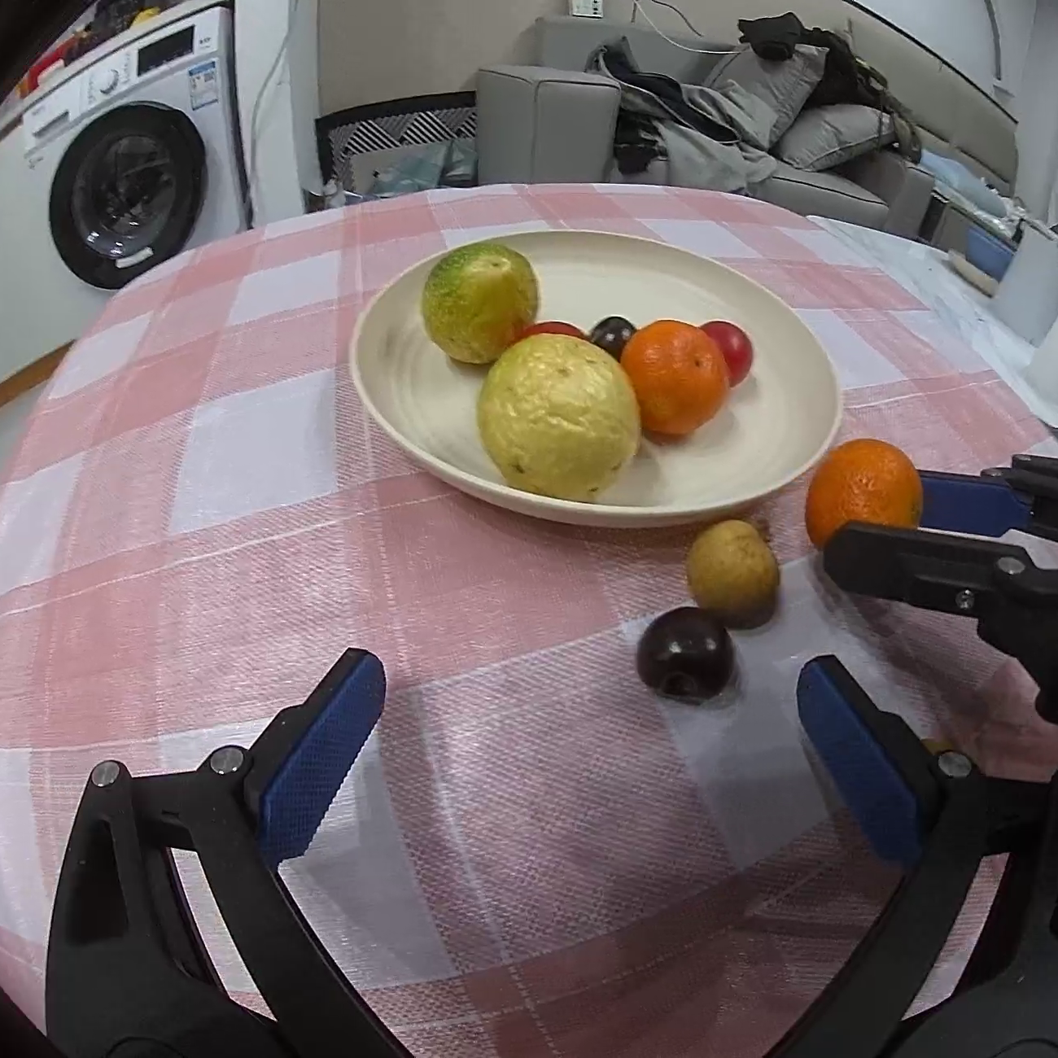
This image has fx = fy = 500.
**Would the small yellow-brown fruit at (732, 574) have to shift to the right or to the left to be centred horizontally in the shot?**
left

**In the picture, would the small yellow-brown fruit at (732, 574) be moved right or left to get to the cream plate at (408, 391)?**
left

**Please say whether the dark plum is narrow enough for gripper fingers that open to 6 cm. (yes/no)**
yes

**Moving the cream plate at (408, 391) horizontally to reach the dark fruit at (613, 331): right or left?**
right

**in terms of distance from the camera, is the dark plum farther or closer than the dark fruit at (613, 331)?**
closer

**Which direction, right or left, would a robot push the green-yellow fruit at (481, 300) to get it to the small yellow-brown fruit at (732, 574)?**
right

